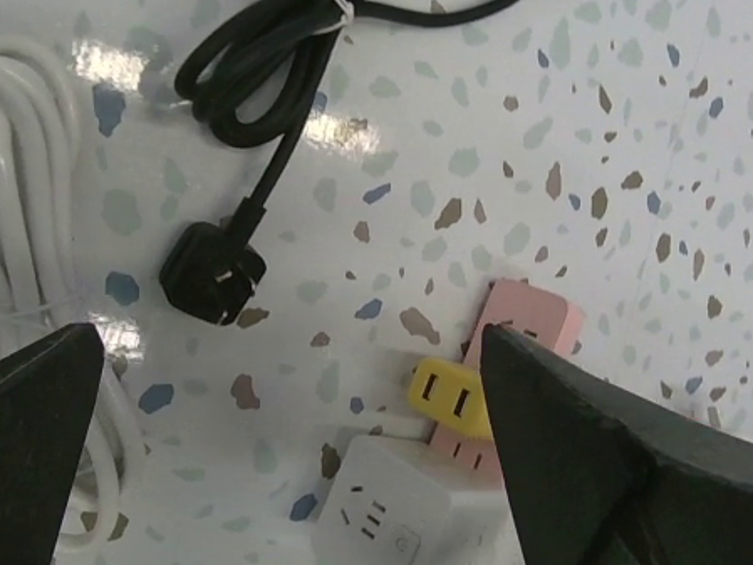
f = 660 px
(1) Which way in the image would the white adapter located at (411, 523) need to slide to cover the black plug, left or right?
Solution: left
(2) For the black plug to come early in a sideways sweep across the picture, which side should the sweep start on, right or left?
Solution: left
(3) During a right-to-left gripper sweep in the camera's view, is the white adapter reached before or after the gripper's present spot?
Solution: before
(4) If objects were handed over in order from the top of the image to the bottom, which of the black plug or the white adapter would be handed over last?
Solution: the white adapter
